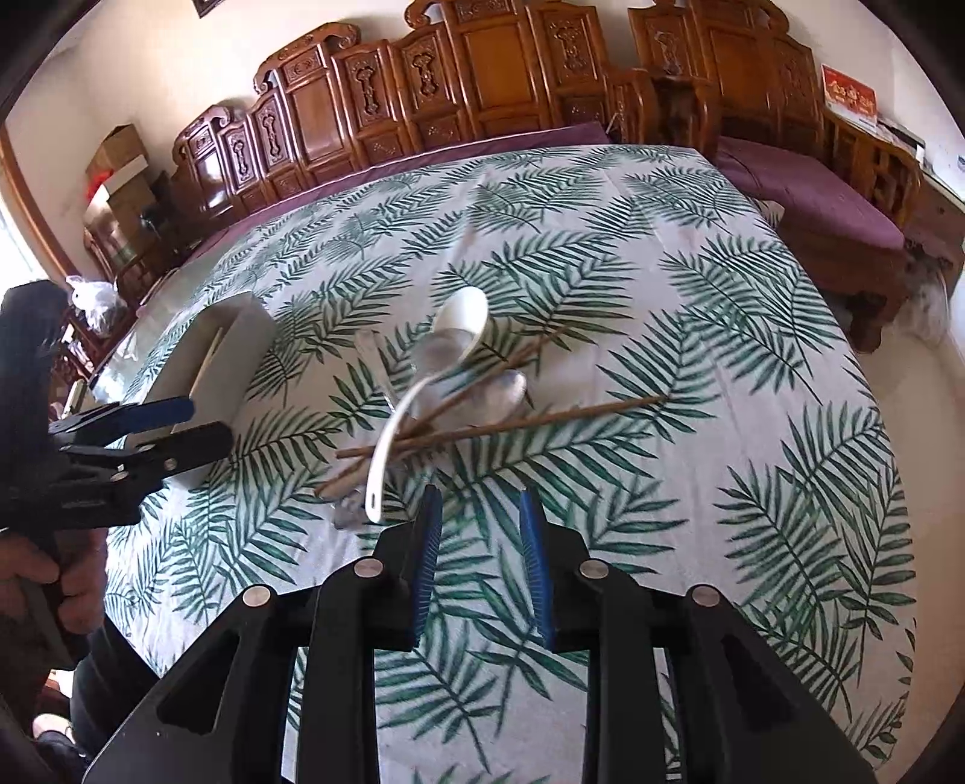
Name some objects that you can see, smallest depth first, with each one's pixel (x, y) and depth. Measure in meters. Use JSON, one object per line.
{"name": "wooden chopstick", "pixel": [433, 440], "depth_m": 0.228}
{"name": "wooden chopstick", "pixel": [350, 477], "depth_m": 0.228}
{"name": "metal spoon", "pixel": [494, 402], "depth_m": 0.234}
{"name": "metal spoon", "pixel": [437, 353], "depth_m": 0.254}
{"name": "white spoon", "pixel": [459, 325], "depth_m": 0.266}
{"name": "white box", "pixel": [220, 391], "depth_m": 0.278}
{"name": "purple seat cushion", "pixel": [589, 132], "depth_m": 0.825}

